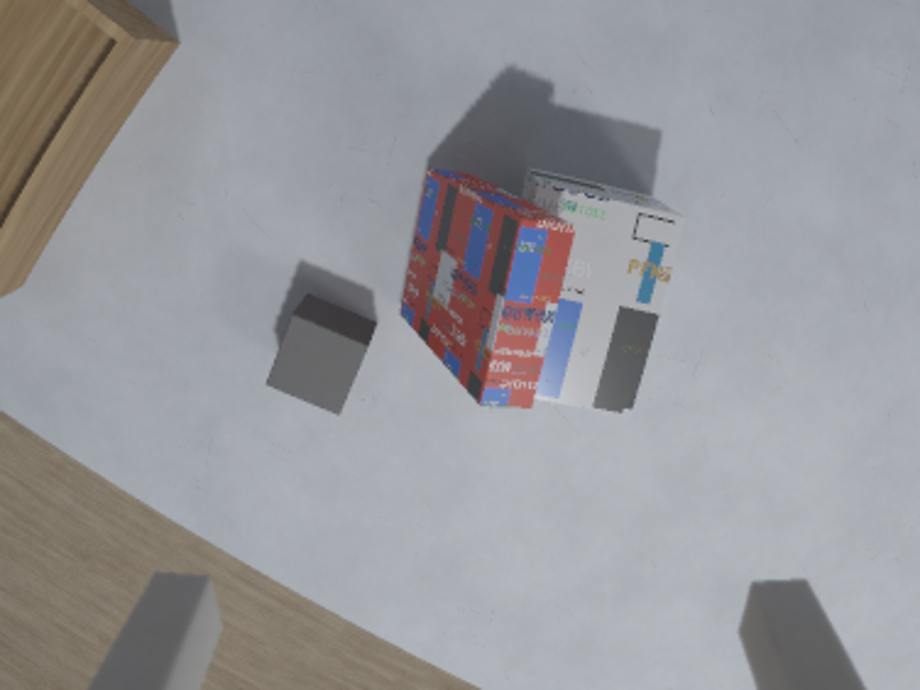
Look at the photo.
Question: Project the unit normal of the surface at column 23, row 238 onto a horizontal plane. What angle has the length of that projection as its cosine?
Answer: 1°.

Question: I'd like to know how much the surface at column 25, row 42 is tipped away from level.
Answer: 0°.

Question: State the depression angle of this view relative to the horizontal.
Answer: 72°.

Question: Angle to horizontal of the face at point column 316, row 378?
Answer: 0°.

